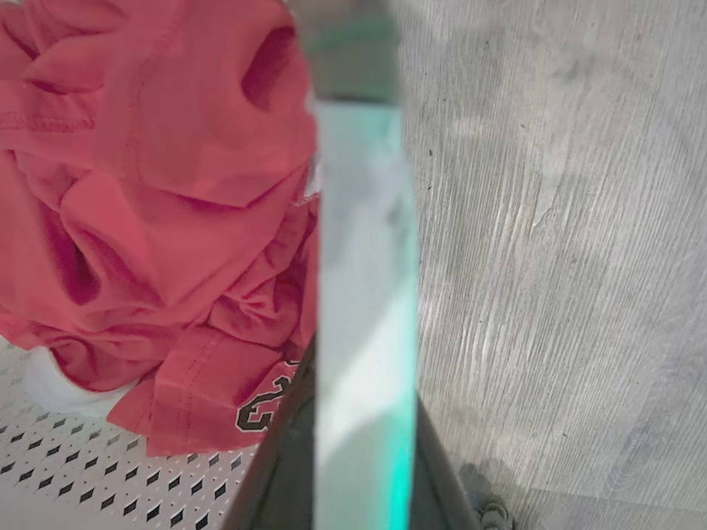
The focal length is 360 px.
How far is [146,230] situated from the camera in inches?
5.89

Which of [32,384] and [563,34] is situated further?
[563,34]

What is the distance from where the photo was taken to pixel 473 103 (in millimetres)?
268

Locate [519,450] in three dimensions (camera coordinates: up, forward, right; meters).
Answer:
(-0.181, 0.352, 0.161)

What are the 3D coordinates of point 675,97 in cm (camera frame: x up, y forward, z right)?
(11.9, 24.9, 22.8)

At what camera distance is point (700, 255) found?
275 mm

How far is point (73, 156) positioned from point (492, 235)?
0.275 metres

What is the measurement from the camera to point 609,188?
0.271m

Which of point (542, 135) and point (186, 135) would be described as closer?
point (186, 135)

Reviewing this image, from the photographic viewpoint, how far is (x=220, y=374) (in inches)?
7.13

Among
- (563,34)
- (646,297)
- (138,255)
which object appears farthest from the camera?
(646,297)

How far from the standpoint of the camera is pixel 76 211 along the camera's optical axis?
153 mm

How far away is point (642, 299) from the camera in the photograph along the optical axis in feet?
0.958

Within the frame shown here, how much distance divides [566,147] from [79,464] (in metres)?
0.373

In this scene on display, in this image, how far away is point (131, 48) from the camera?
5.47 inches

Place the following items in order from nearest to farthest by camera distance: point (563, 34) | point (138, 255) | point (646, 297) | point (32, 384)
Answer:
point (138, 255)
point (32, 384)
point (563, 34)
point (646, 297)

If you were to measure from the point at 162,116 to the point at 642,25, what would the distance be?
0.310 m

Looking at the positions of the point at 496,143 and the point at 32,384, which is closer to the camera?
the point at 32,384

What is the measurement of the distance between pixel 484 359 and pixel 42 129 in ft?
1.126

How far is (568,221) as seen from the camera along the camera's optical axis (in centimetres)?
28.2

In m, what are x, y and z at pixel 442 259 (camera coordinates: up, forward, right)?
(0.005, 0.306, 0.074)

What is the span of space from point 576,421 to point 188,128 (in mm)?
389

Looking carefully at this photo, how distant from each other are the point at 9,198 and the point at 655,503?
56.3 centimetres
